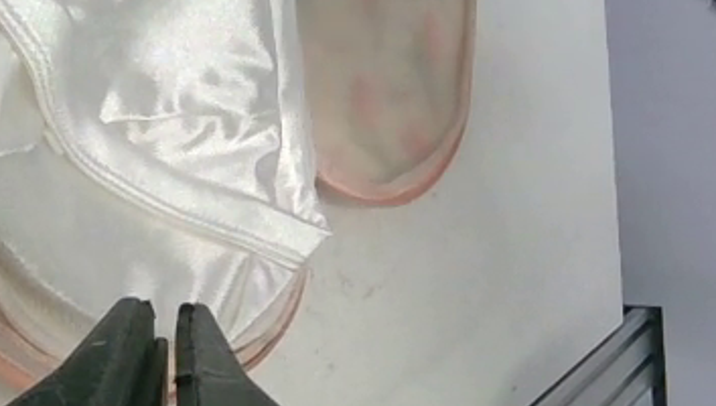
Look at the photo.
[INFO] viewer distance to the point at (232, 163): 274 mm
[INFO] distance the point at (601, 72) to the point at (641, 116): 86 mm
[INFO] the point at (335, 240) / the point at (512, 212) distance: 182 mm
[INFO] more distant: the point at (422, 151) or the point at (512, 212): the point at (512, 212)
